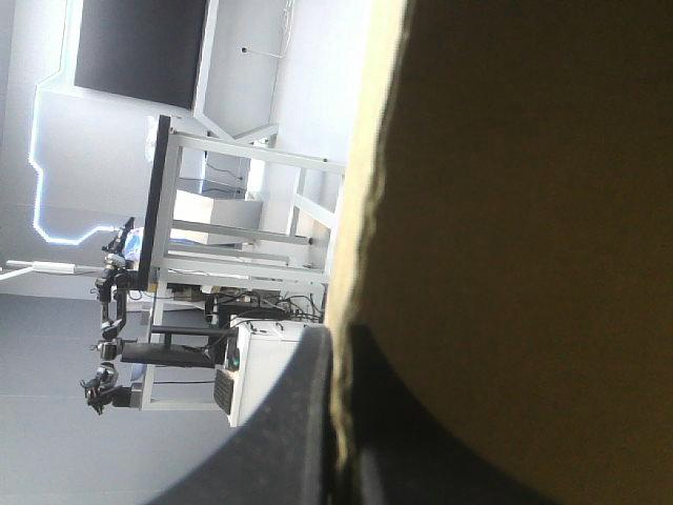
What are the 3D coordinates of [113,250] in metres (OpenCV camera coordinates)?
(-0.976, 0.110, 2.333)

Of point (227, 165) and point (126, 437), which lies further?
point (227, 165)

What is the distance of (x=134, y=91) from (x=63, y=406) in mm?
2345

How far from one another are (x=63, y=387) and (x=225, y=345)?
1.68m

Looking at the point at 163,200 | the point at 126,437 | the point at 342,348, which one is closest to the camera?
the point at 342,348

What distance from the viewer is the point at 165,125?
6.929 ft

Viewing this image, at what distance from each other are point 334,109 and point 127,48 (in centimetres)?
200.3

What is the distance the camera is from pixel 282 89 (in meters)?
4.18

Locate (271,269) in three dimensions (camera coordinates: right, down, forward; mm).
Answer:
(-294, 213, 2537)

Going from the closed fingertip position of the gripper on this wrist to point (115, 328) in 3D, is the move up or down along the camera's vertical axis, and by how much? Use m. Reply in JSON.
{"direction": "down", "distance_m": 0.441}

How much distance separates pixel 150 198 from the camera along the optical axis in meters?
2.15

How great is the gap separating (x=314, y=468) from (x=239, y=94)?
4498 millimetres

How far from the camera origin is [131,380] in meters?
2.52

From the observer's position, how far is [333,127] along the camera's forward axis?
9.898 feet

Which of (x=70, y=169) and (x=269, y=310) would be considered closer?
(x=269, y=310)

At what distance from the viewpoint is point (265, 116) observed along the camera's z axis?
14.532 ft

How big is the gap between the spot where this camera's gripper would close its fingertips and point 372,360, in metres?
0.02

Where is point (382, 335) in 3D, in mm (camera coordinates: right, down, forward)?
(10, 21, 101)

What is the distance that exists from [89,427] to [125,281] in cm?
129.5

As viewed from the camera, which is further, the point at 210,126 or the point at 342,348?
the point at 210,126

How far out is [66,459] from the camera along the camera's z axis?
9.270 feet

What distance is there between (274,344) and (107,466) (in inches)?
56.63

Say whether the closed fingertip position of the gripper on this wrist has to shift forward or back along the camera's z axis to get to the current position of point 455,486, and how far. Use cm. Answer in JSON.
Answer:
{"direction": "back", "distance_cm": 5.9}

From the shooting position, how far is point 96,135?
4148 millimetres

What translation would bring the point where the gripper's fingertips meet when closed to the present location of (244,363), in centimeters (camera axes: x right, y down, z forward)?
(-35.5, 52.3, 198.6)

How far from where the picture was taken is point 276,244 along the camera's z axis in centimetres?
335.8

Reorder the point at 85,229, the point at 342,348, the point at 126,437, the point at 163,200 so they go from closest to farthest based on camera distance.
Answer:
1. the point at 342,348
2. the point at 163,200
3. the point at 126,437
4. the point at 85,229
